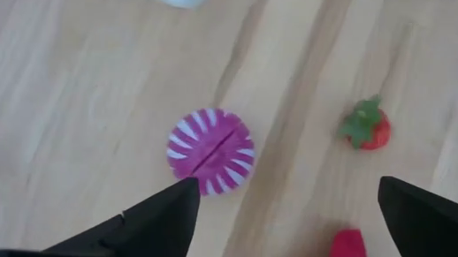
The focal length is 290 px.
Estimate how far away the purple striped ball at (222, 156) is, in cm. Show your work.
Actual size ≈ 5.4 cm
Edges: (176, 126), (248, 174)
Apparent size = √((248 − 176)² + (174 − 126)²) = 87 px
Distance = focal length × actual size / apparent size = 290 × 5.4 / 87 = 18.0 cm
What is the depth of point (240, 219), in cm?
20.9
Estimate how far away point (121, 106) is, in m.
0.20
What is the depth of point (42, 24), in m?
0.19
